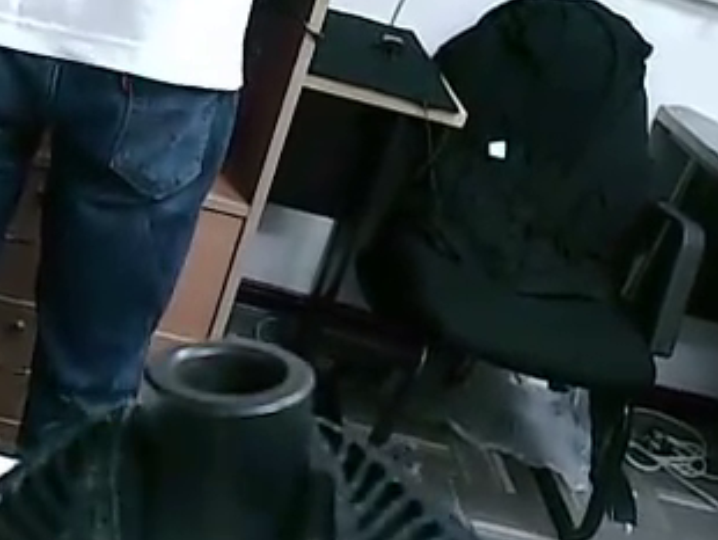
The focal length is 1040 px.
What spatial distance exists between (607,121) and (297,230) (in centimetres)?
64.1

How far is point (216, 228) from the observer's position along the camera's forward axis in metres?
1.291

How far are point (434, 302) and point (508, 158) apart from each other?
36.6 cm

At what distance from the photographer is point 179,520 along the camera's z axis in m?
0.125

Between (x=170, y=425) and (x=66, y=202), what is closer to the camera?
(x=170, y=425)

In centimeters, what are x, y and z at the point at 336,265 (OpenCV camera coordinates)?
(-4.6, -1.0, 216.0)

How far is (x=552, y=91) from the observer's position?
1.977 metres

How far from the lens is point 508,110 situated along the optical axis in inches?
77.71

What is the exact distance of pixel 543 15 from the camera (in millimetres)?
1973

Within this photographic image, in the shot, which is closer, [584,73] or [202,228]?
[202,228]

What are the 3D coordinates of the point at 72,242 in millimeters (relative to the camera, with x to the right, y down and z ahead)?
(-262, -26, 940)

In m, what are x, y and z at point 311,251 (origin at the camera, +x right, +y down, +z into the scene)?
(-0.100, -0.039, 2.201)

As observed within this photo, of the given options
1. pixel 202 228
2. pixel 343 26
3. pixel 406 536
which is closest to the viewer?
pixel 406 536

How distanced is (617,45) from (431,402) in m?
0.816

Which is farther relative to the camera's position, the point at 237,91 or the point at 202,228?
the point at 202,228

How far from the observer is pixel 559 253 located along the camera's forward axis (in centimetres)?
205.8

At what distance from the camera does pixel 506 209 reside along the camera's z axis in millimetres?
1986

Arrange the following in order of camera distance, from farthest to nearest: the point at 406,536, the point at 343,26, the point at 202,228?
the point at 343,26 → the point at 202,228 → the point at 406,536

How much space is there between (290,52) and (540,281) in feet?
2.981

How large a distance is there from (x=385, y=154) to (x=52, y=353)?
41.64 inches

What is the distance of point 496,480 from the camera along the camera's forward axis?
6.817 feet

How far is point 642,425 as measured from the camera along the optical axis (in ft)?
8.335

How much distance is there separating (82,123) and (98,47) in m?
0.072
